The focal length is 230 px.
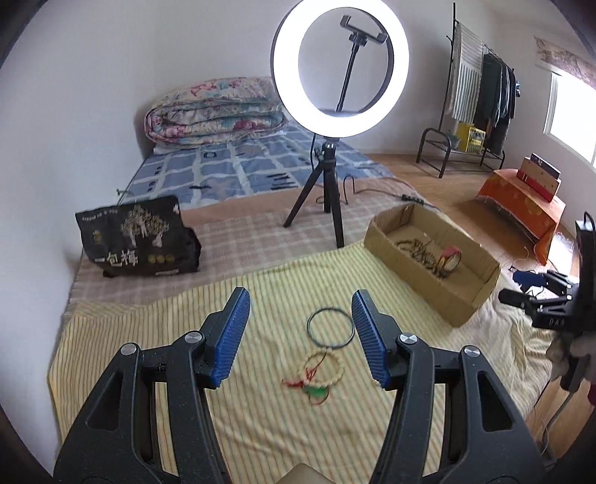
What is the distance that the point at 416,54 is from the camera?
1.373 m

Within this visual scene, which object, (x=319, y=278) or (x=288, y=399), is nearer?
(x=288, y=399)

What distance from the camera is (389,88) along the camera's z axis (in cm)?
32.3

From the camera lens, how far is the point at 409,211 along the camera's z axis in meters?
0.489

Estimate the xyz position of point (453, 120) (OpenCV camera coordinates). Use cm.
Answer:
(153.5, -113.8, 167.9)

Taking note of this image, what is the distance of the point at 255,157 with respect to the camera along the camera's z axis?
0.869 m

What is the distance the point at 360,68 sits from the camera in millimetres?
1403

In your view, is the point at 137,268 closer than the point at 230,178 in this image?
Yes

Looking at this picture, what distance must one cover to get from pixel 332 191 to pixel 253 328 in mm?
272

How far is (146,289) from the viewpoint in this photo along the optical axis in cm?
33.3

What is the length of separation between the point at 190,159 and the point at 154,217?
0.657 meters

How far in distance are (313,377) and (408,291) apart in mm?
221

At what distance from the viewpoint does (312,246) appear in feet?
1.480

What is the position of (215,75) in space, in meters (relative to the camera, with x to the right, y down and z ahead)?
(-0.525, -1.008, 1.125)

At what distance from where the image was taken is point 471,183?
167.7 centimetres

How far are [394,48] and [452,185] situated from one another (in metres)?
1.712

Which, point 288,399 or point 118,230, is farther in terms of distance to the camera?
point 118,230

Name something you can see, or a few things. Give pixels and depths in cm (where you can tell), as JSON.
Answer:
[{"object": "pale bead bracelet", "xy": [323, 369]}, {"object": "dark bangle", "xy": [330, 327]}, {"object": "striped cloth", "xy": [123, 335], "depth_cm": 25.4}]
